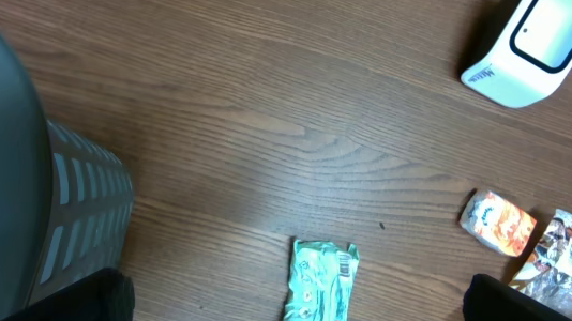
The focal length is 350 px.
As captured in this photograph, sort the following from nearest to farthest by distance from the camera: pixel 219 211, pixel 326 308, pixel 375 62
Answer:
pixel 326 308 < pixel 219 211 < pixel 375 62

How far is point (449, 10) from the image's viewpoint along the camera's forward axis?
1.399ft

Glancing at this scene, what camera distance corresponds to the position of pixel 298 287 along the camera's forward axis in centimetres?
36.7

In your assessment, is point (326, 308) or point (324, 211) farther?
point (324, 211)

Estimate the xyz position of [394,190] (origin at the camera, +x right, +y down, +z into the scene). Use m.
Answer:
(0.128, 0.036, 0.406)

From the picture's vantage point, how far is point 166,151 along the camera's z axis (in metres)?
0.38

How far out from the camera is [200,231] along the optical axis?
14.81 inches

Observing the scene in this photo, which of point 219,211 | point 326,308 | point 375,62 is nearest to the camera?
point 326,308

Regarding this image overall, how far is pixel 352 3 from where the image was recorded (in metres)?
0.41

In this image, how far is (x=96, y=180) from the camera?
216 millimetres

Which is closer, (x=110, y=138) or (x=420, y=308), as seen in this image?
(x=110, y=138)

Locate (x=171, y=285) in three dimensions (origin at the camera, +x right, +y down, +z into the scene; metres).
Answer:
(-0.121, 0.133, 0.370)

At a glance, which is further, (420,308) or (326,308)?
(420,308)

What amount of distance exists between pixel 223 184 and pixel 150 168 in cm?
7.8

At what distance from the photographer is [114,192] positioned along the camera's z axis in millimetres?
264

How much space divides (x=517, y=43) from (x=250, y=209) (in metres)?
0.34

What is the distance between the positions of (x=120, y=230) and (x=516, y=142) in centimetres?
46.4

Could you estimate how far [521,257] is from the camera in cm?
42.2

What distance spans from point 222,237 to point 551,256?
0.39 meters

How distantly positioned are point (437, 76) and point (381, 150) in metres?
0.12

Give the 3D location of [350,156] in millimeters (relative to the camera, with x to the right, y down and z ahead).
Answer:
(75, -4, 401)

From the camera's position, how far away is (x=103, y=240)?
25.1cm

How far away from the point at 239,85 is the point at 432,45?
23.9 cm
